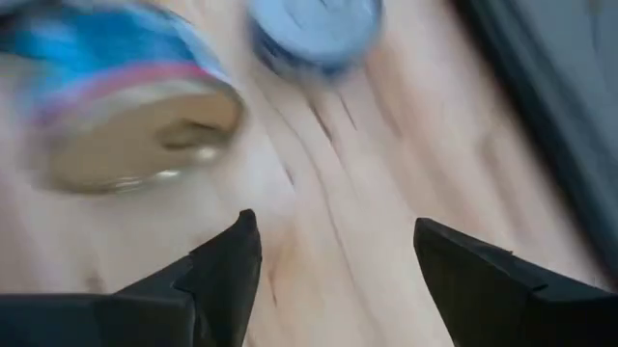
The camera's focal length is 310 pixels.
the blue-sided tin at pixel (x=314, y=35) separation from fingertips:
112 millimetres
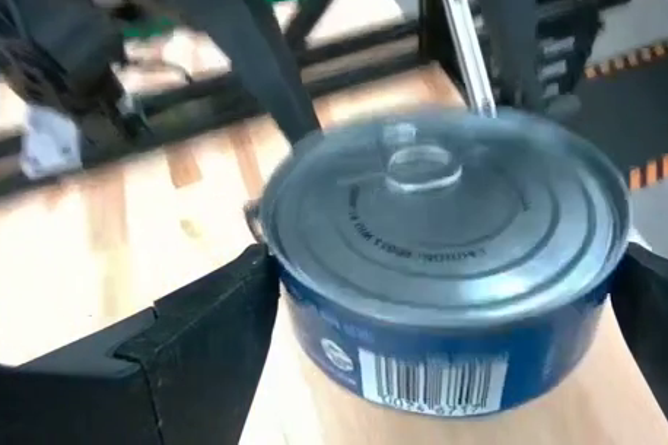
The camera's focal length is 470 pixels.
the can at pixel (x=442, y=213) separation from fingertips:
17 millimetres
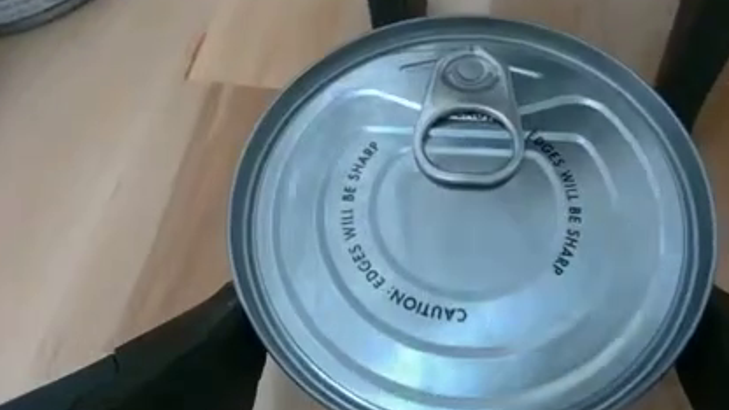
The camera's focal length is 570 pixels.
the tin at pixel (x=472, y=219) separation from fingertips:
21 millimetres
